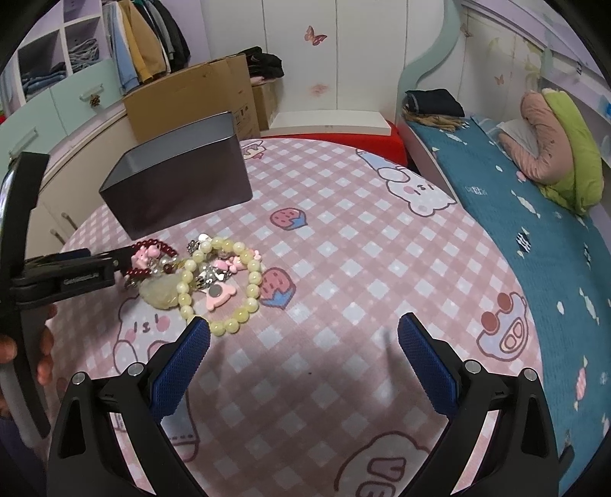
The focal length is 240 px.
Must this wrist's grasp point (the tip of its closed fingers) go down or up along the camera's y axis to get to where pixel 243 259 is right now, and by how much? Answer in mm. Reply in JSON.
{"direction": "up", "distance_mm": 33}

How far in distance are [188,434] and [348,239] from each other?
0.579 ft

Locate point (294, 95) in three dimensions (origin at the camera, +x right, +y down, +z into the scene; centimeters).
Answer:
(-4.2, -97.3, 120.7)

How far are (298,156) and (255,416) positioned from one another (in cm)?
26.1

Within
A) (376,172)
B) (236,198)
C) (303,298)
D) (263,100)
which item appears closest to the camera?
(303,298)

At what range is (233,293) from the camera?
0.507ft

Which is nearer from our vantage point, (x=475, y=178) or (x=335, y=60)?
(x=475, y=178)

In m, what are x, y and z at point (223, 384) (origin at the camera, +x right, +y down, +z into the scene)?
(-0.045, 0.076, 0.119)

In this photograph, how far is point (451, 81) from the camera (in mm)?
934

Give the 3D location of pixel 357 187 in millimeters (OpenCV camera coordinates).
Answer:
(55, -65, 219)

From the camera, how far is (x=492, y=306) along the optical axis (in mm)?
128

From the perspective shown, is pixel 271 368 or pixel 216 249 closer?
pixel 271 368

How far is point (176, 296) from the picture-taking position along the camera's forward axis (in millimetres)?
152

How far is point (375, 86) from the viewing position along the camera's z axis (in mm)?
1105

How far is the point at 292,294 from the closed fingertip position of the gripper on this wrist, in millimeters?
28

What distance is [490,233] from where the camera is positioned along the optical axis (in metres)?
0.527

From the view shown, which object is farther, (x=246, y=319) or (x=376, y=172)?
(x=376, y=172)

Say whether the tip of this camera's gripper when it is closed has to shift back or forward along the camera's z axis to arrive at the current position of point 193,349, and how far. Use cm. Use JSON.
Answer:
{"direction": "back", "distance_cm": 3.7}

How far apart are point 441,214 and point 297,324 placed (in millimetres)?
162

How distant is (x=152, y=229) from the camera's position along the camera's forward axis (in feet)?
0.670

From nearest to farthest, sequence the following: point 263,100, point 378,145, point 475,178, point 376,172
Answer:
point 376,172 → point 475,178 → point 263,100 → point 378,145

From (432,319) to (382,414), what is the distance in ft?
0.222

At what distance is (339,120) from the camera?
1.125 m

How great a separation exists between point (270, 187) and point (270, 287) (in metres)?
0.116

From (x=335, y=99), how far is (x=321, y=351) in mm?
1490

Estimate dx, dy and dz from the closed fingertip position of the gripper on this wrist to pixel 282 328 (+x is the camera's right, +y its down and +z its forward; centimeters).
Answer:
(-1.2, 0.8, 1.1)

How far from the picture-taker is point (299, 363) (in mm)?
126
